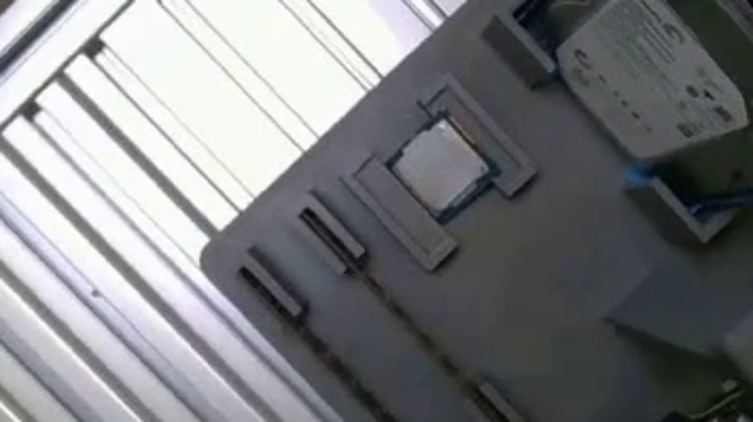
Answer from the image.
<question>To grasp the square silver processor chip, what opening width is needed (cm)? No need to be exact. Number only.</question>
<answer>3</answer>
